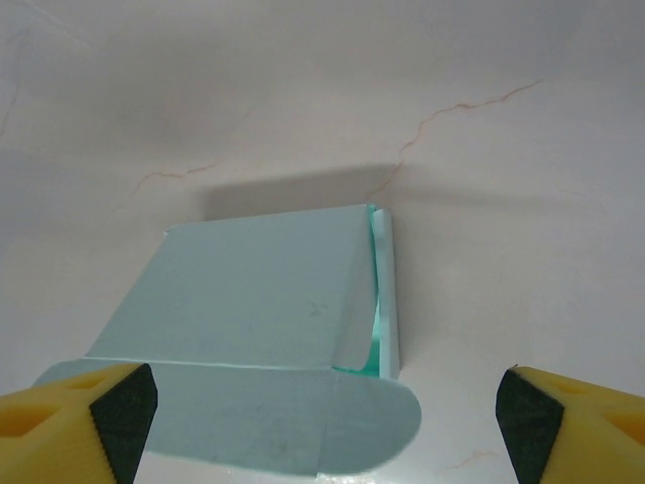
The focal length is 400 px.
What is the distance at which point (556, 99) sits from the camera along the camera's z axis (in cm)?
22.7

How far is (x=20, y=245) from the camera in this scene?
1.302 ft

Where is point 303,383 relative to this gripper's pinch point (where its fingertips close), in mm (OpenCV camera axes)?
(-8, 21, 60)

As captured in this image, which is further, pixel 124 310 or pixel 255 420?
pixel 124 310

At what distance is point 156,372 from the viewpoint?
0.599ft

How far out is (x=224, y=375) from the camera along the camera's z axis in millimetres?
169

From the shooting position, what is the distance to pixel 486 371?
23.4 cm

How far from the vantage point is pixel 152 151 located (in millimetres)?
338

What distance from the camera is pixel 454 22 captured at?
251 millimetres

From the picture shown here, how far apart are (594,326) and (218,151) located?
27.7 cm

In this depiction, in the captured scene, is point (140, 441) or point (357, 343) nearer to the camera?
point (140, 441)

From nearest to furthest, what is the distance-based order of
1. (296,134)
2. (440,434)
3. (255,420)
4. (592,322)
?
1. (255,420)
2. (592,322)
3. (440,434)
4. (296,134)

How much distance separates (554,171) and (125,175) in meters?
0.331

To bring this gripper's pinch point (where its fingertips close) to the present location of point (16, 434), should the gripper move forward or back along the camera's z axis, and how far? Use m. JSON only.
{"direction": "back", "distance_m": 0.024}

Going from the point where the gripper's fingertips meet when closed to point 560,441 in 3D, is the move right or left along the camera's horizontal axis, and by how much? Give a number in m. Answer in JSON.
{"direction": "right", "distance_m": 0.042}

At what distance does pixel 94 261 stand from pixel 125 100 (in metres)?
0.148

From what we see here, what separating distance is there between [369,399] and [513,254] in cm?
14.0

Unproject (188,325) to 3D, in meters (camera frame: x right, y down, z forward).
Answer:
(-0.067, 0.042, 0.201)

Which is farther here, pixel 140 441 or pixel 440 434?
pixel 440 434

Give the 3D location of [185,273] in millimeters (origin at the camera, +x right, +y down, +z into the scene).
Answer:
(-80, 19, 235)

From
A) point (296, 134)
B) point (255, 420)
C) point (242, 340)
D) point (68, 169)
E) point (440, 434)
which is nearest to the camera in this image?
point (255, 420)

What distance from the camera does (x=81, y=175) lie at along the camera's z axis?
1.211 ft

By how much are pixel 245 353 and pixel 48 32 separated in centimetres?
41.9

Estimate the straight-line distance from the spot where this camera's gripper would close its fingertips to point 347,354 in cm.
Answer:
7.9

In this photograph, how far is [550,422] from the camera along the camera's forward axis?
0.074m

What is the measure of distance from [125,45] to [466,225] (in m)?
0.335

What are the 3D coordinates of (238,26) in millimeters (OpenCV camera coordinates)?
(-65, -171, 312)
